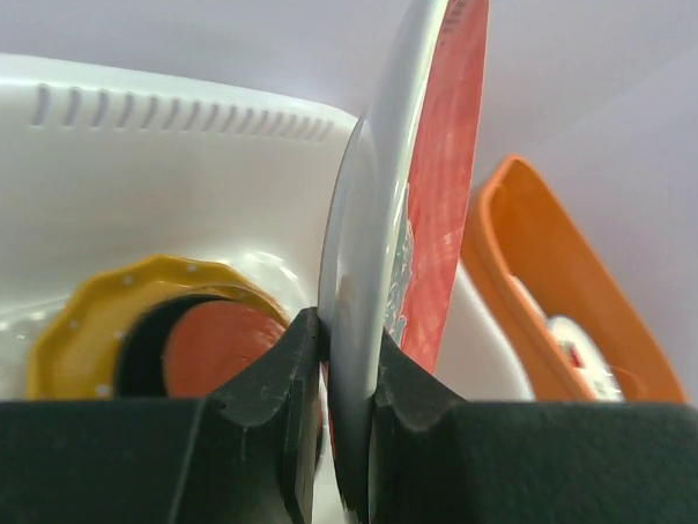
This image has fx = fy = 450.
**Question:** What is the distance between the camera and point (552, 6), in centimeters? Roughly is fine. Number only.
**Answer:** 36

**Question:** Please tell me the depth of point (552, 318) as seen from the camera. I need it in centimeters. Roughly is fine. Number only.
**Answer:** 51

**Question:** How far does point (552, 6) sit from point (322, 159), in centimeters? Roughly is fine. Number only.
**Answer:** 22

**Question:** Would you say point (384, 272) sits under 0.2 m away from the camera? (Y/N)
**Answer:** Y.

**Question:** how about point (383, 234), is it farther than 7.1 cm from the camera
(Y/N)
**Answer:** Y.

